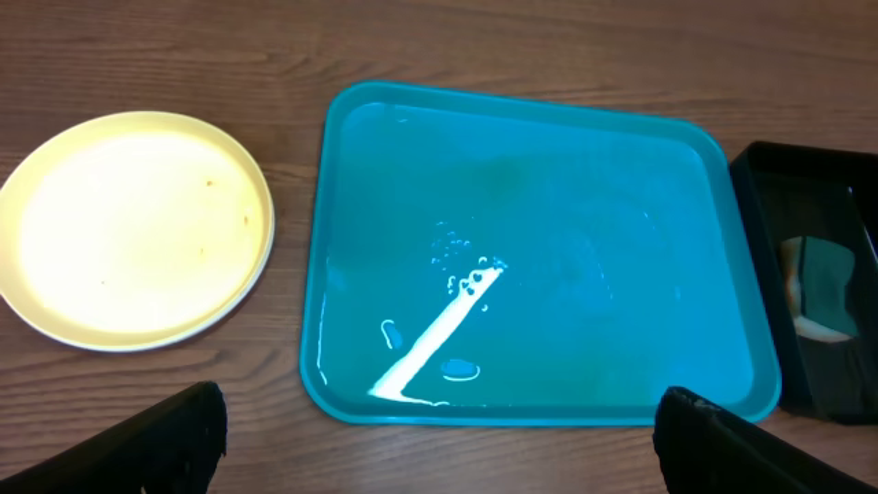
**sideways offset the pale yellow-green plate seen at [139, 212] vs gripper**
left by 23.8cm

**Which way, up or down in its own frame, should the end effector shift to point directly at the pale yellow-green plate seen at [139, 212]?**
down

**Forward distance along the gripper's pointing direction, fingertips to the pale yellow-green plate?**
around 25.4cm

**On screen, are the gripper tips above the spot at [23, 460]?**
yes

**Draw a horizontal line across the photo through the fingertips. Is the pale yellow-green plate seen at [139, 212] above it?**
yes

